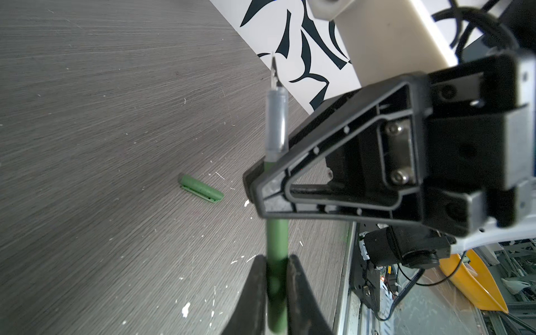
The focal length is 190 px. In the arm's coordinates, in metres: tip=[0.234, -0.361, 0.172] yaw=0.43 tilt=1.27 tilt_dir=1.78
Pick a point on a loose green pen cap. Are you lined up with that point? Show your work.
Loose green pen cap: pixel (200, 191)
Spot straight below the gripper: (186, 303)
Offset right in the picture ≈ -0.019 m (measured parallel to the ground, though from here the point appears right of the landing spot)
Offset up in the picture ≈ 0.113 m
Picture right, in the arm's axes = (cos(yaw), sin(yaw)) = (cos(0.43), sin(0.43)) = (0.909, 0.417)
Picture up, in the arm's axes = (-sin(yaw), cos(yaw)) = (-0.417, 0.909)
Move = offset right × picture right + offset up × picture up = -0.019 × (0.909, 0.417) + 0.113 × (-0.417, 0.909) = (-0.064, 0.095) m
New position = tip + move = (0.234, -0.361) + (-0.064, 0.095) = (0.170, -0.266) m
Distance to move = √((-0.064)² + 0.095²) = 0.115 m
Lined up (within 0.02 m)? 0.115 ≥ 0.02, so no
